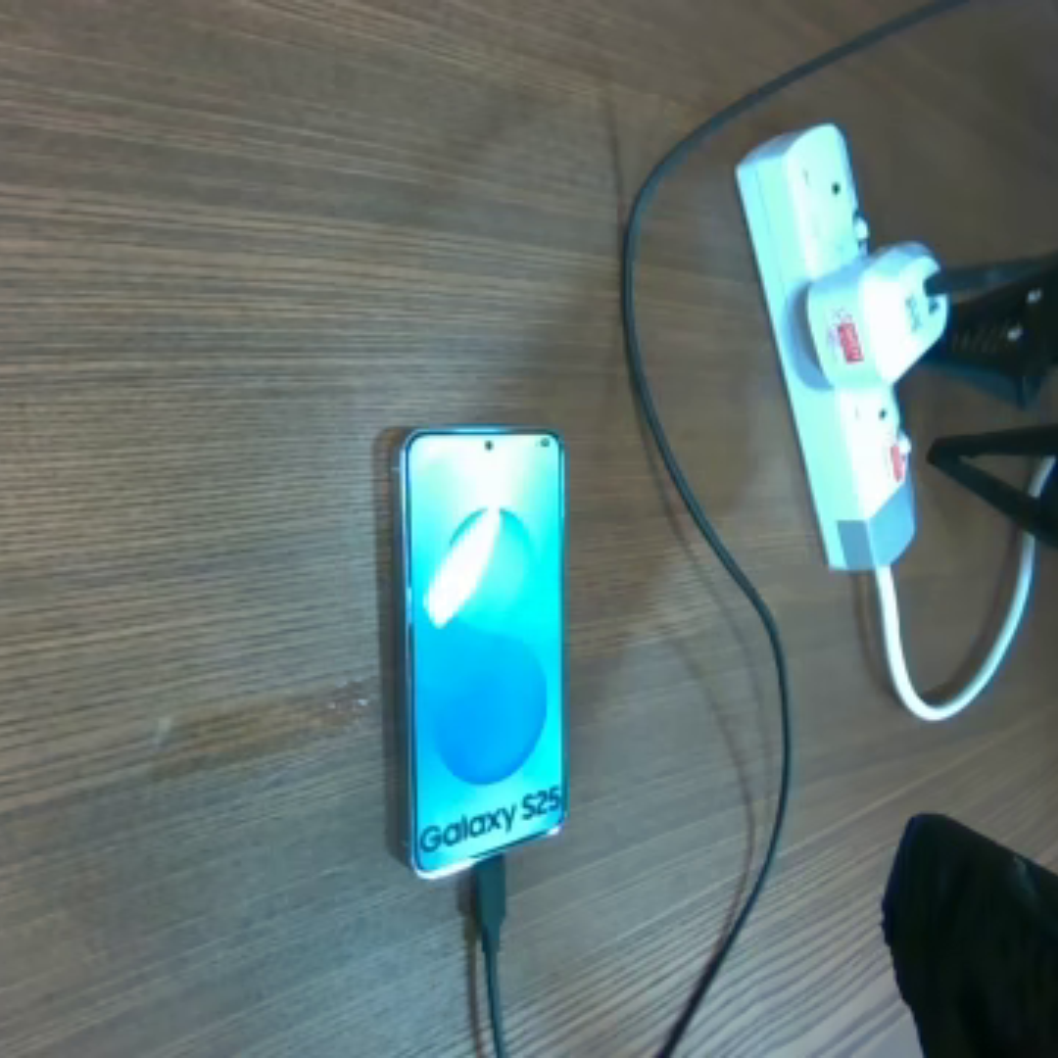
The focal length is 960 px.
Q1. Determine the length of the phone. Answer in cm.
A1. 15 centimetres

